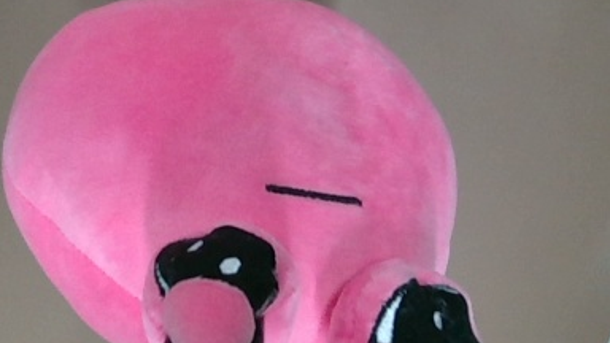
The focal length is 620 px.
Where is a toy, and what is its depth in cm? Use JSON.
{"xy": [224, 158], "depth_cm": 19.4}
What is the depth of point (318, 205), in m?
0.188
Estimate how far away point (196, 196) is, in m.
0.187
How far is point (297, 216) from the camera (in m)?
0.184
